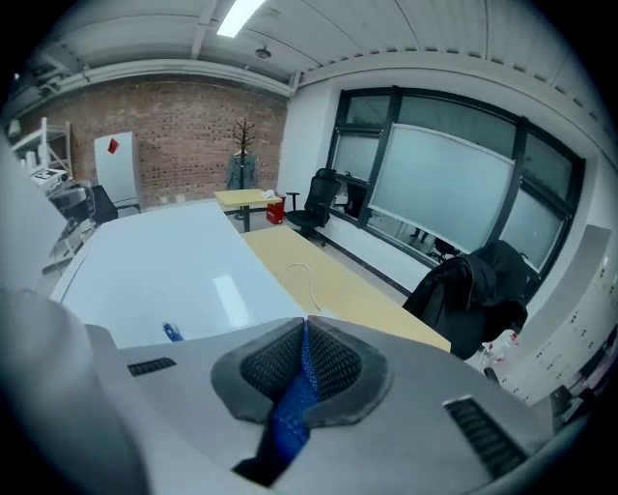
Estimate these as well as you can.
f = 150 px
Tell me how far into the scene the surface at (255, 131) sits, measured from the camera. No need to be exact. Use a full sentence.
The depth of the surface at (255, 131) is 2.3 metres.
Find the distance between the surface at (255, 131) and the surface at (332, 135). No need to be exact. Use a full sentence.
A straight line from the surface at (255, 131) to the surface at (332, 135) would be 1.5 metres long.
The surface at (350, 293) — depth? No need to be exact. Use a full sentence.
The estimated depth of the surface at (350, 293) from the camera is 0.5 metres.
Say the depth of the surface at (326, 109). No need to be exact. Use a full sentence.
Along the camera's viewing axis, the surface at (326, 109) is 1.8 metres out.
